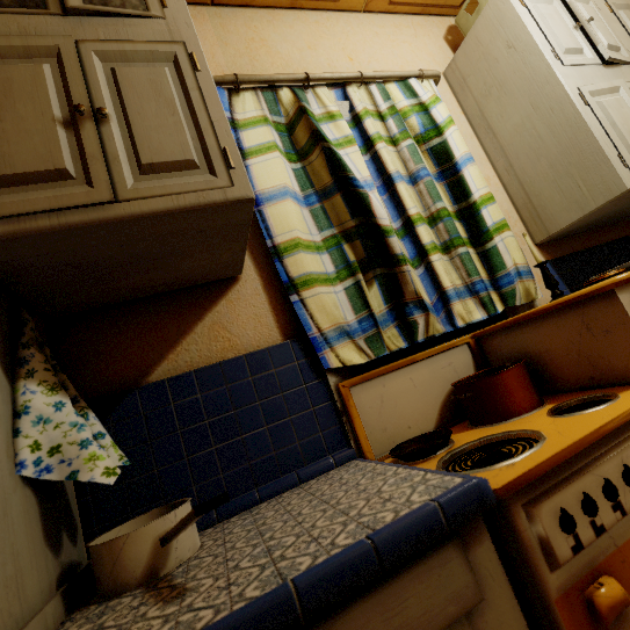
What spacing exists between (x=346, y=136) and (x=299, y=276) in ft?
2.29

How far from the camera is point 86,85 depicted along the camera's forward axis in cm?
89

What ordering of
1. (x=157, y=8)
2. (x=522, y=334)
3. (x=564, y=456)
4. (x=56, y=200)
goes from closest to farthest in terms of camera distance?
(x=564, y=456) → (x=56, y=200) → (x=157, y=8) → (x=522, y=334)

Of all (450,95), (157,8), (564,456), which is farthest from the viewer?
(450,95)

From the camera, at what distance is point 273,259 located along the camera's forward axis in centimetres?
136

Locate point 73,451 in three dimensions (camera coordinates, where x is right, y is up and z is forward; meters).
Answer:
(-0.54, -0.30, 0.87)

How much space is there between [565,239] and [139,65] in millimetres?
2013

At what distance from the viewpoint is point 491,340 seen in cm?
141

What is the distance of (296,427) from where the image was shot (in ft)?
4.08

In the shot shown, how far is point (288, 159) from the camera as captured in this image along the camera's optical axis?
5.08 ft

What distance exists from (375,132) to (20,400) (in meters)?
1.59

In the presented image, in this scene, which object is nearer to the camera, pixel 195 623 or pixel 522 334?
pixel 195 623

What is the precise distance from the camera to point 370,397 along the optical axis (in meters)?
1.31

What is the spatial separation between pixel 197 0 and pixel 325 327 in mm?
1673

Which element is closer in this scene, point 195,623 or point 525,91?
point 195,623

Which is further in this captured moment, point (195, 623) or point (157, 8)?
point (157, 8)

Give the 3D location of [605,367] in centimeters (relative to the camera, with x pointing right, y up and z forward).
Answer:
(83, -15, 104)

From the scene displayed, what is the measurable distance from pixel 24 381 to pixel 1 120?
22.4 inches

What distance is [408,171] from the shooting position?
65.8 inches

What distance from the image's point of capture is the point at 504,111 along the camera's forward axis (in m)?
1.76

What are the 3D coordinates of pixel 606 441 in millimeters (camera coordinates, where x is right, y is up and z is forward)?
(644, -278, 804)

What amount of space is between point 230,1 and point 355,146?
3.30 feet

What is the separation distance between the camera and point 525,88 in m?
1.63
